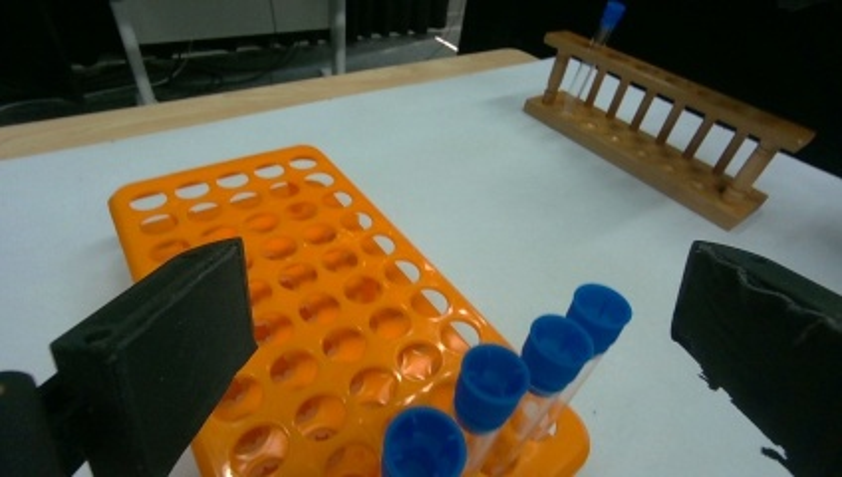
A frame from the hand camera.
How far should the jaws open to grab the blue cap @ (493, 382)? 0.014 meters
